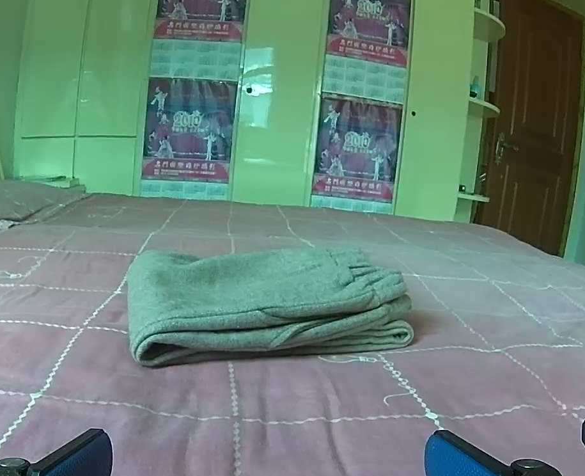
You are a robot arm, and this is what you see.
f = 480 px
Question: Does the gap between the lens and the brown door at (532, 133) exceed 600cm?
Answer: No.

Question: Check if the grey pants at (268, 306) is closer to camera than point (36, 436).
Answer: No.

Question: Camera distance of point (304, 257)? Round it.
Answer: 59cm.

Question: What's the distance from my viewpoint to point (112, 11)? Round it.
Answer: 180cm.

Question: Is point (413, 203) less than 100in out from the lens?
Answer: Yes.

